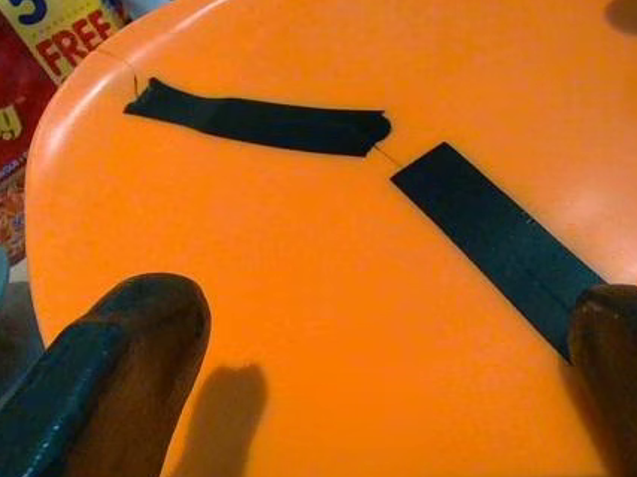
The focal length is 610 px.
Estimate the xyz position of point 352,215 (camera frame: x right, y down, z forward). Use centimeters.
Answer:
(0.9, -0.5, 14.7)

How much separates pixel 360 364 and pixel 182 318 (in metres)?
0.042

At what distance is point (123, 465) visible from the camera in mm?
74

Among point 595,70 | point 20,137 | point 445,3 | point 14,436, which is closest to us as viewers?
point 14,436

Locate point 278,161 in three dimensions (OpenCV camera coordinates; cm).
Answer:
(-1.1, -2.1, 17.0)

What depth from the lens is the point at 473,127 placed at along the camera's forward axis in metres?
0.151

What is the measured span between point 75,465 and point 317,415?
59mm

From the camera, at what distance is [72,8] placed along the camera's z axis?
1.048 feet

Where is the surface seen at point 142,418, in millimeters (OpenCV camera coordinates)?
(-23, 23, 79)

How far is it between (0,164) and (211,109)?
0.173 m

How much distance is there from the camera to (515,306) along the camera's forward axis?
0.116 meters

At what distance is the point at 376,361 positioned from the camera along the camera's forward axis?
11.9 cm

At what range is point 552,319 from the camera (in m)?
0.111

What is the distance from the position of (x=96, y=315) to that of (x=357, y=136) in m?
0.100

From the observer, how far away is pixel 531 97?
0.490 feet

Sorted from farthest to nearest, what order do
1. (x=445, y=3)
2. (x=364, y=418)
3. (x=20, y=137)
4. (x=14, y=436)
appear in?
(x=20, y=137) → (x=445, y=3) → (x=364, y=418) → (x=14, y=436)

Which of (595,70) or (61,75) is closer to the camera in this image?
(595,70)

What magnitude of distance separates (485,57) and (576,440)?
108 millimetres

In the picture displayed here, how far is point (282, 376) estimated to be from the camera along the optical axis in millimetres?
123

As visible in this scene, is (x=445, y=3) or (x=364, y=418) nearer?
(x=364, y=418)

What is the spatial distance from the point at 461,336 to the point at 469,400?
0.045 ft

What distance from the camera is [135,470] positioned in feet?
0.255
